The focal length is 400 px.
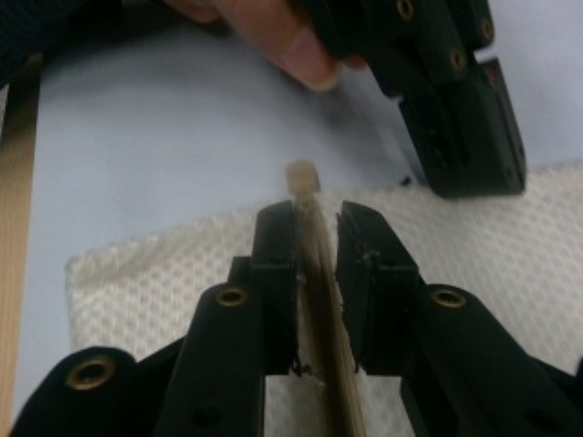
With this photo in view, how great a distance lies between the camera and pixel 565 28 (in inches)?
7.06

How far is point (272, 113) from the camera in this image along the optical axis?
15.6 cm

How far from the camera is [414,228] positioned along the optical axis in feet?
0.430

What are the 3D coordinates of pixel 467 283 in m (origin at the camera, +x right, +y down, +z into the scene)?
(0.054, 0.020, 0.123)

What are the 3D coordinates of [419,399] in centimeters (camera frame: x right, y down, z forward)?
(2.0, 2.8, 6.2)

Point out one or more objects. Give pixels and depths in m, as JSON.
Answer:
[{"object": "beige zipper strip", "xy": [327, 301], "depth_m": 0.098}]

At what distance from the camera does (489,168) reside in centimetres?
11.0

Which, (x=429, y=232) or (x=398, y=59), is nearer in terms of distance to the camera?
(x=398, y=59)

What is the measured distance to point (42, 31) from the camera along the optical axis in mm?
147

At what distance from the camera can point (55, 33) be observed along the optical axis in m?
0.152

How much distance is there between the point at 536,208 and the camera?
0.134 m

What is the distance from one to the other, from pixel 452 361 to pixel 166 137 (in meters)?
0.130

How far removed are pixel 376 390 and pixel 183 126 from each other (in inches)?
4.51

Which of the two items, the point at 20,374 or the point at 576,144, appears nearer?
the point at 20,374

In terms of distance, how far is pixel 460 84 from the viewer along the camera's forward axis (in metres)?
0.102

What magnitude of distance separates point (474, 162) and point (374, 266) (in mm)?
61

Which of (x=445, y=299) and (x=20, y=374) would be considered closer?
(x=445, y=299)

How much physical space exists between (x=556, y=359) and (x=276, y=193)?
0.321ft
